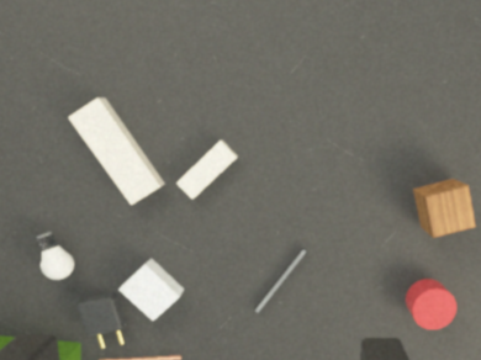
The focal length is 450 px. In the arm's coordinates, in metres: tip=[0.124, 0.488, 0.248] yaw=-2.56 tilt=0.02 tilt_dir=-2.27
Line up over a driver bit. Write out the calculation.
Driver bit: pixel (280, 280)
Where the gripper would land: (263, 185)
Offset right in the image ≈ 0.016 m
Offset up in the image ≈ -0.090 m
Image right, in the arm's axes = (cos(yaw), sin(yaw)) = (cos(-2.56), sin(-2.56)) = (-0.836, -0.549)
Image up, in the arm's axes = (-sin(yaw), cos(yaw)) = (0.549, -0.836)
Move = offset right · image right + offset up · image up = 0.016 · (-0.836, -0.549) + (-0.090) · (0.549, -0.836) = (-0.063, 0.066) m
Target = tip + move = (0.124, 0.488) + (-0.063, 0.066) = (0.061, 0.554) m
Length of the move = √((-0.063)² + 0.066²) = 0.091 m
Lined up to begin with (within 0.02 m)? 0.091 ≥ 0.02, so no
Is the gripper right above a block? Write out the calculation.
Block: pixel (207, 169)
Where the gripper would land: (263, 185)
Offset right in the image ≈ -0.049 m
Offset up in the image ≈ 0.017 m
Image right, in the arm's axes = (cos(yaw), sin(yaw)) = (cos(-2.56), sin(-2.56)) = (-0.836, -0.549)
Image up, in the arm's axes = (-sin(yaw), cos(yaw)) = (0.549, -0.836)
Move = offset right · image right + offset up · image up = -0.049 · (-0.836, -0.549) + 0.017 · (0.549, -0.836) = (0.050, 0.013) m
Target = tip + move = (0.124, 0.488) + (0.050, 0.013) = (0.174, 0.501) m
Length of the move = √(0.050² + 0.013²) = 0.052 m
Lined up (within 0.02 m)? 0.052 ≥ 0.02, so no
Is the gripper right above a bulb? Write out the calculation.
Bulb: pixel (54, 258)
Where the gripper would land: (263, 185)
Offset right in the image ≈ -0.185 m
Offset up in the image ≈ -0.064 m
Image right, in the arm's axes = (cos(yaw), sin(yaw)) = (cos(-2.56), sin(-2.56)) = (-0.836, -0.549)
Image up, in the arm's axes = (-sin(yaw), cos(yaw)) = (0.549, -0.836)
Move = offset right · image right + offset up · image up = -0.185 · (-0.836, -0.549) + (-0.064) · (0.549, -0.836) = (0.120, 0.155) m
Target = tip + move = (0.124, 0.488) + (0.120, 0.155) = (0.244, 0.643) m
Length of the move = √(0.120² + 0.155²) = 0.196 m
Lined up (within 0.02 m)? 0.196 ≥ 0.02, so no
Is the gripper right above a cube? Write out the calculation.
Cube: pixel (444, 207)
Where the gripper would land: (263, 185)
Offset right in the image ≈ 0.156 m
Offset up in the image ≈ -0.010 m
Image right, in the arm's axes = (cos(yaw), sin(yaw)) = (cos(-2.56), sin(-2.56)) = (-0.836, -0.549)
Image up, in the arm's axes = (-sin(yaw), cos(yaw)) = (0.549, -0.836)
Move = offset right · image right + offset up · image up = 0.156 · (-0.836, -0.549) + (-0.010) · (0.549, -0.836) = (-0.136, -0.077) m
Target = tip + move = (0.124, 0.488) + (-0.136, -0.077) = (-0.012, 0.411) m
Length of the move = √((-0.136)² + (-0.077)²) = 0.156 m
Lined up (within 0.02 m)? 0.156 ≥ 0.02, so no
